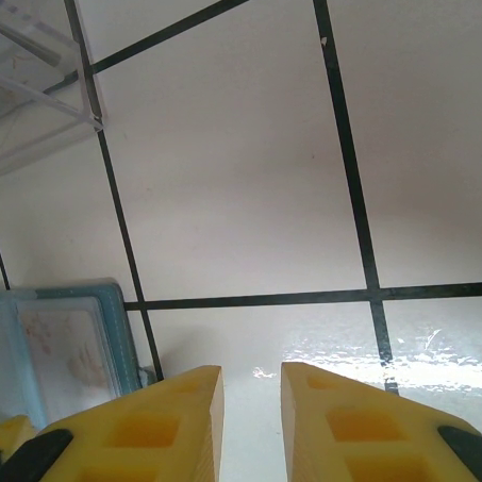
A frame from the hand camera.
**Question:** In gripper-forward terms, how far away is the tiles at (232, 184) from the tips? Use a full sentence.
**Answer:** The approach-axis offset between the TCP and the tiles at (232, 184) is 2.8 in.

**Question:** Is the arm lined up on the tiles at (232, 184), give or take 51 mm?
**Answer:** yes

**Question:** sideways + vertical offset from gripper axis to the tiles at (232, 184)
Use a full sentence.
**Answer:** In the gripper frame, pointing the fingers straight at the tiles at (232, 184) calls for a shift of 0.2 in to the left and 0.8 in up.

